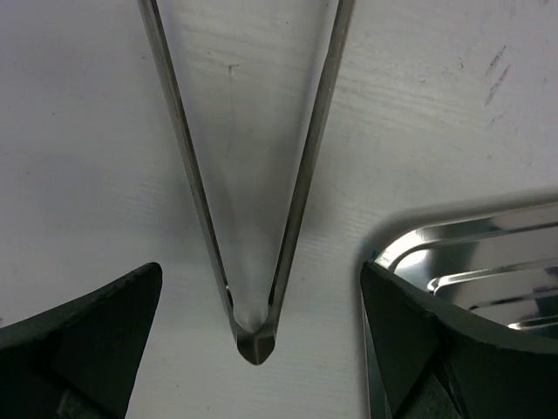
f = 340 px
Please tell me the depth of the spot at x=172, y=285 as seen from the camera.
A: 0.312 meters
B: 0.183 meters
B
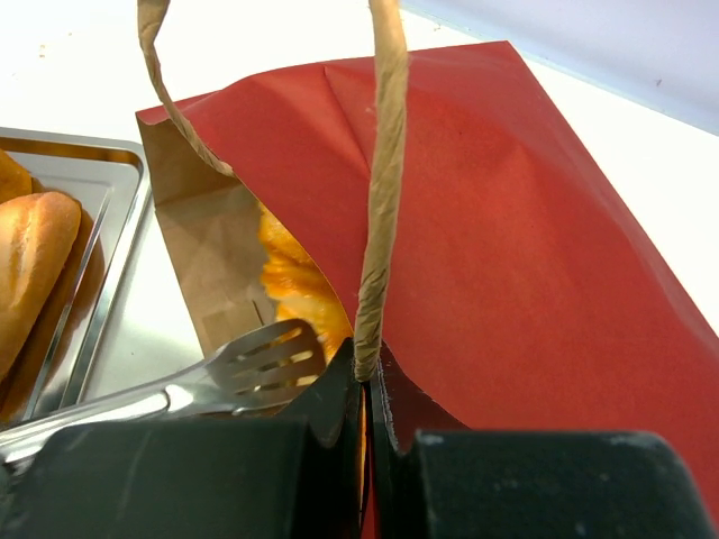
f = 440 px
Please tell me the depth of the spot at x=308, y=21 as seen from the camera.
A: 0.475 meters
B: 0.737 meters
A
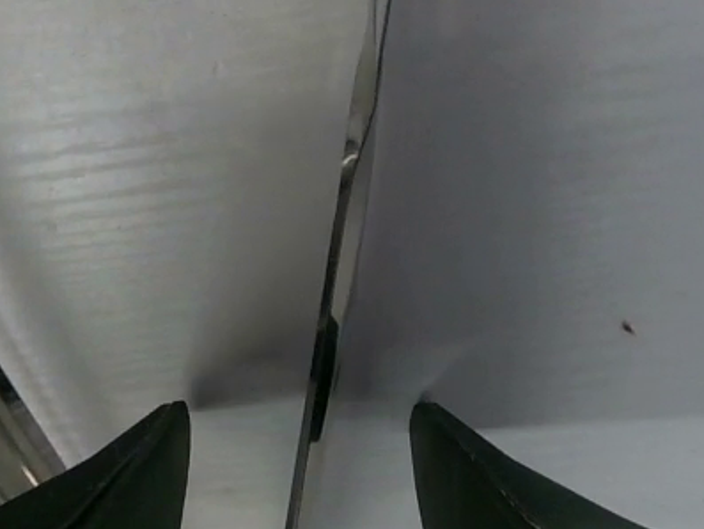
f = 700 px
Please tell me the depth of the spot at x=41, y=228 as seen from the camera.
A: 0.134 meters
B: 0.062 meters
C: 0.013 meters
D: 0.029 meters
A
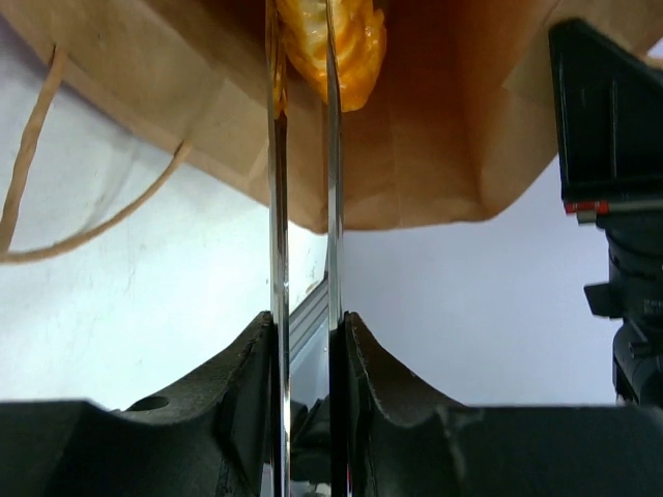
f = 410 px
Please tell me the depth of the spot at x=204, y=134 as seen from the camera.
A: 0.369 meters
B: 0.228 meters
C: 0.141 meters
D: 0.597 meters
B
